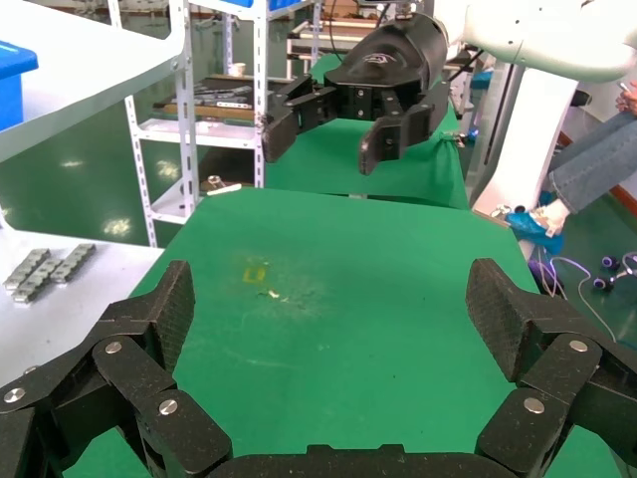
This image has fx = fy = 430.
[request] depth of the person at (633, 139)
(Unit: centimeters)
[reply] Roughly 165.5 cm.
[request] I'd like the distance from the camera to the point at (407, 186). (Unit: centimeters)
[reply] Roughly 146.4 cm.
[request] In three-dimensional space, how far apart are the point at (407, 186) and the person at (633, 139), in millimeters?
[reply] Roughly 914 mm.
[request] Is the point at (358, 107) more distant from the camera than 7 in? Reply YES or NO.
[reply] YES.
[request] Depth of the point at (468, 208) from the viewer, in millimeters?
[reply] Roughly 1254 mm.
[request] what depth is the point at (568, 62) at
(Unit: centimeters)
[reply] Roughly 50.0 cm.
